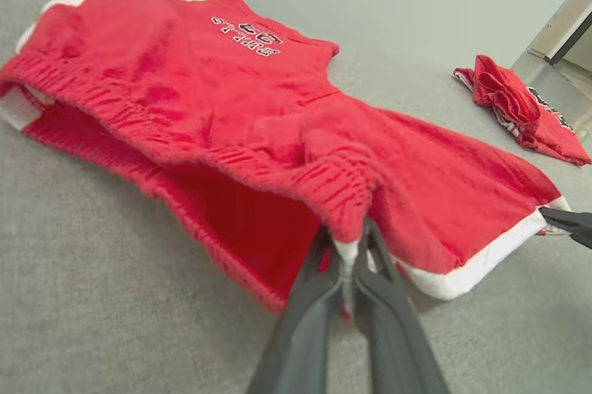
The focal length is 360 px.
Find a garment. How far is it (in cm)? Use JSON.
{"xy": [160, 81], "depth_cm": 19.3}
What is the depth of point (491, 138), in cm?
43.5
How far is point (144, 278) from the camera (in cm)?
15.0
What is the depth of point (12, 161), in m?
0.15
